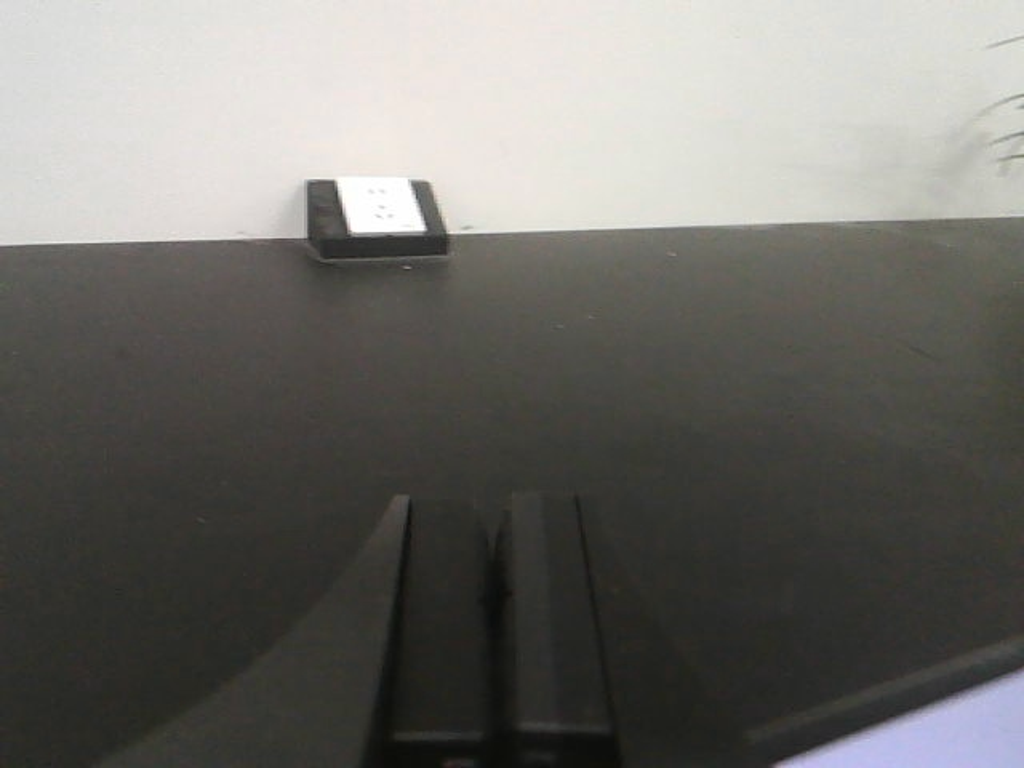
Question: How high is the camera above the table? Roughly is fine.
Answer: approx. 25 centimeters

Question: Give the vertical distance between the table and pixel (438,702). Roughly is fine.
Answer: approx. 19 centimeters

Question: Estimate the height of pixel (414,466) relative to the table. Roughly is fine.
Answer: approx. 0 centimeters

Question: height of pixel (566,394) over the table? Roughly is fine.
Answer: approx. 0 centimeters

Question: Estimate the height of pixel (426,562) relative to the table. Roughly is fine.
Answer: approx. 18 centimeters

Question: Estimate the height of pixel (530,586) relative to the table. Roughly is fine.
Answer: approx. 19 centimeters

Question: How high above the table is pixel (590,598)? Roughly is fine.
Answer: approx. 19 centimeters

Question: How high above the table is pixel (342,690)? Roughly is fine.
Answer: approx. 19 centimeters

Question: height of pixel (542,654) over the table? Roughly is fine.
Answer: approx. 19 centimeters

